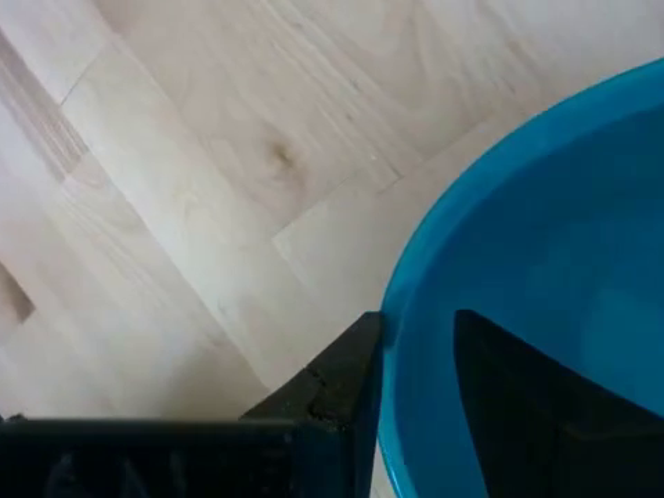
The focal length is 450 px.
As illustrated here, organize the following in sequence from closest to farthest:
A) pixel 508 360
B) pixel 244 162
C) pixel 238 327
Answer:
1. pixel 508 360
2. pixel 244 162
3. pixel 238 327

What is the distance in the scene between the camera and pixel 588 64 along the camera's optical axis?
117mm

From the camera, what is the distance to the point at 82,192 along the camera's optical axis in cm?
20.8

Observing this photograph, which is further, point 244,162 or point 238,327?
point 238,327

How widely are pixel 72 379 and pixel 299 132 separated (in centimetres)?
19.5

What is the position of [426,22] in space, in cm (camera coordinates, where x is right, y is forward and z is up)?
(2.8, 13.1, 6.7)

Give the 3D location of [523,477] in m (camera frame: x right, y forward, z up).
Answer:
(0.030, 0.066, -0.035)

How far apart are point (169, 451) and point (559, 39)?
134mm

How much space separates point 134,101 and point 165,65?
0.069ft

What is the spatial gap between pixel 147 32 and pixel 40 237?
119 millimetres

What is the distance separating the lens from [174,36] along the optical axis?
0.166 metres

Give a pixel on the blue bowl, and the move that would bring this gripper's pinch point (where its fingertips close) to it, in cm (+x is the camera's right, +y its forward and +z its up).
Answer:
(620, 249), offset (6.1, 1.0, 1.9)

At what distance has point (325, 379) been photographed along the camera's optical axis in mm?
69

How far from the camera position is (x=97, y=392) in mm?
248

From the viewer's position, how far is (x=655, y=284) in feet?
0.397

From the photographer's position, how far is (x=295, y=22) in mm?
147

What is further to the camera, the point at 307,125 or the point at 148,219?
the point at 148,219

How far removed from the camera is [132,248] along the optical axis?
0.206 m
